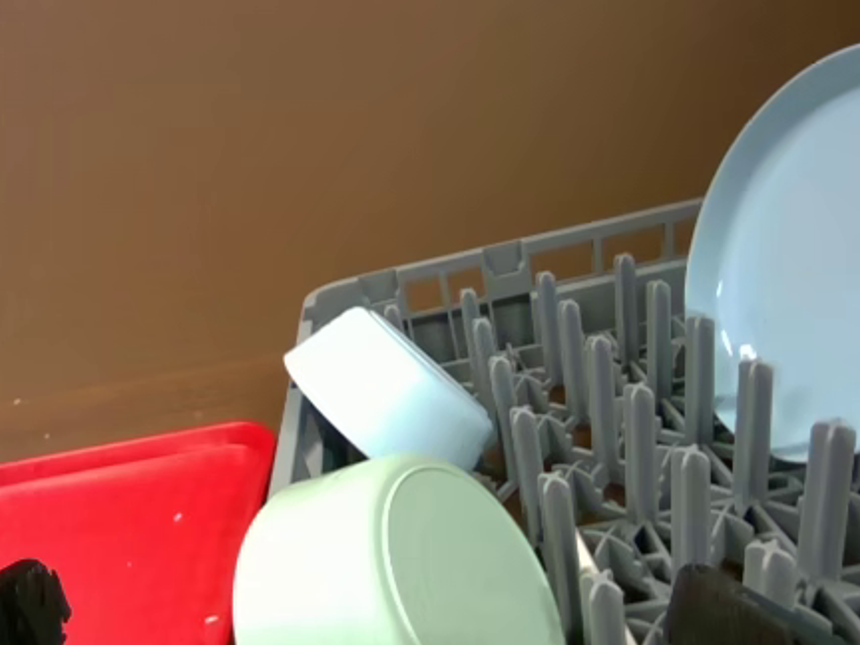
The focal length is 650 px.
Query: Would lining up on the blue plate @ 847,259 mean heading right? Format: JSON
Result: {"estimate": true}
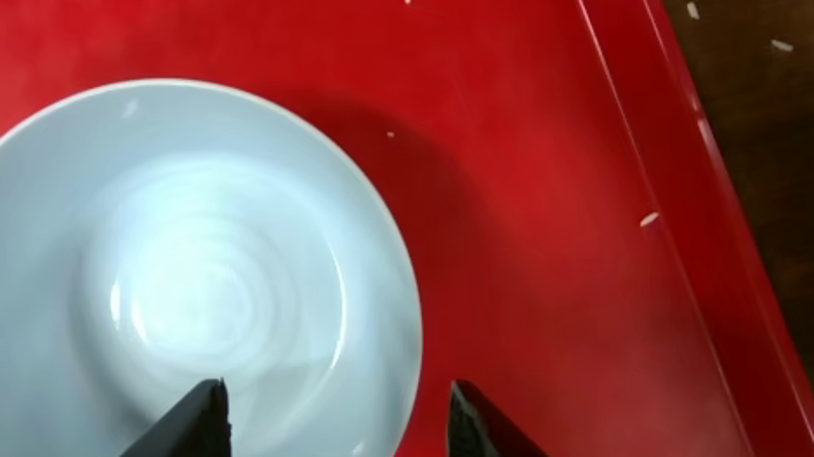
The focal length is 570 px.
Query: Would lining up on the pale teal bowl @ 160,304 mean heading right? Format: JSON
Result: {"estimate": false}
